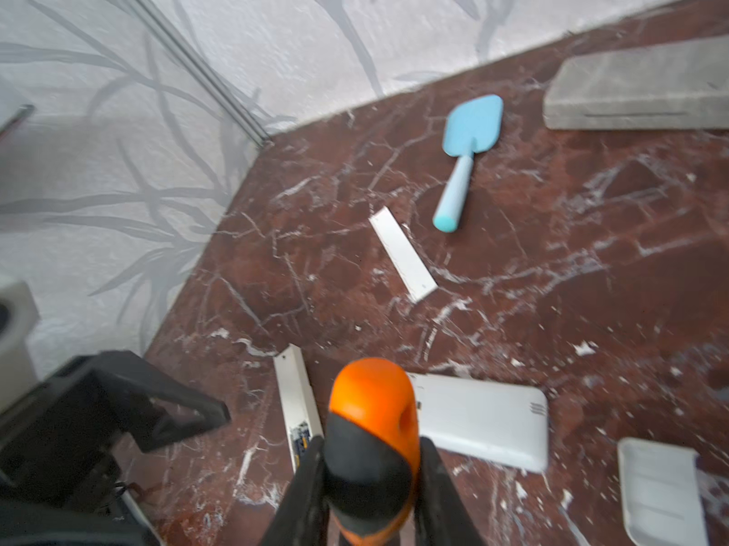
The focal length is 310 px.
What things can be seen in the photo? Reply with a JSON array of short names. ["orange-and-black handle", "black gripper fingers", "light blue spatula", "thin white strip", "white rounded rectangular object", "narrow pale stick-like object with a dark patch", "small white tray-like object", "grey box-like object", "reddish-brown marbled surface", "pale wall with a leaf pattern"]
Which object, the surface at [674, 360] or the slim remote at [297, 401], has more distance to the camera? the slim remote at [297, 401]
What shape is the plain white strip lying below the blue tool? A thin, narrow rectangle
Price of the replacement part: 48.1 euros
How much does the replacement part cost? The replacement part costs 48.1 euros.
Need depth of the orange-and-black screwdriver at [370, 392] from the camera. around 0.072 m
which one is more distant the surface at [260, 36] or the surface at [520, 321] the surface at [260, 36]
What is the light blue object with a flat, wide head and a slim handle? A small spatula
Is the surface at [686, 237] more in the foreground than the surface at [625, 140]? yes
